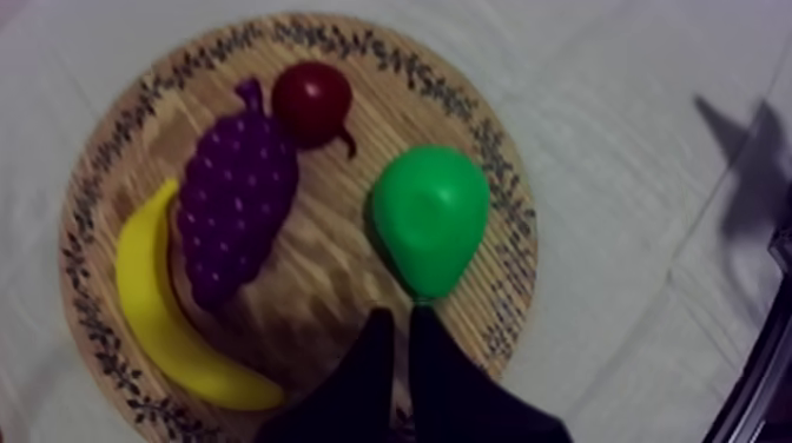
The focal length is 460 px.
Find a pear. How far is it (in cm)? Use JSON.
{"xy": [430, 194], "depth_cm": 23.8}
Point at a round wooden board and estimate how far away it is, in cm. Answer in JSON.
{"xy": [286, 328], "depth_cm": 28.0}
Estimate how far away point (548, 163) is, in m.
0.32
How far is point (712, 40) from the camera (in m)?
0.36
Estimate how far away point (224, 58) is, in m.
0.30
